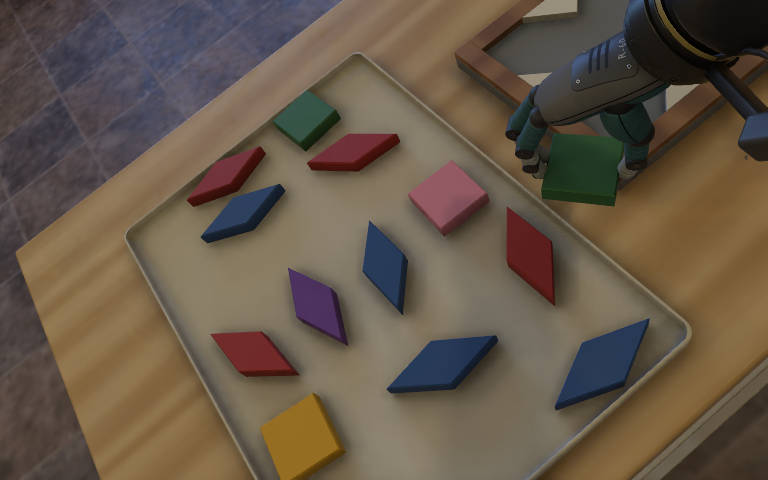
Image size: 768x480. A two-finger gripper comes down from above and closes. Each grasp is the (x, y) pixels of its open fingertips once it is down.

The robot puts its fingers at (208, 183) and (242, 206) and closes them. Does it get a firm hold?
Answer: No

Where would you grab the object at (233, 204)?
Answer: [[217, 212], [256, 243]]

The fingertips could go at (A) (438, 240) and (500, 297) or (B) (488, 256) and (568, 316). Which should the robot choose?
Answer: B

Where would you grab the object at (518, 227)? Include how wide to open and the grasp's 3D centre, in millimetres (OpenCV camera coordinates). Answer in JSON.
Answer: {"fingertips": [[505, 283], [557, 236]], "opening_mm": 59, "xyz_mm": [121, 16, 502]}

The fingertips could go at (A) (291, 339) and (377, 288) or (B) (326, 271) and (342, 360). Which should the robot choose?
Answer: B

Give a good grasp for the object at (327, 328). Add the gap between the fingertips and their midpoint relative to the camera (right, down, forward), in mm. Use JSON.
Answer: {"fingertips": [[289, 319], [350, 297]], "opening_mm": 58, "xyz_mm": [-56, 60, 537]}

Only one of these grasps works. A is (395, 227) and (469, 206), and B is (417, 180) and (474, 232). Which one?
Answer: B

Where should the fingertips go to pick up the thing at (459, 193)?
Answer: [[417, 227], [481, 177]]

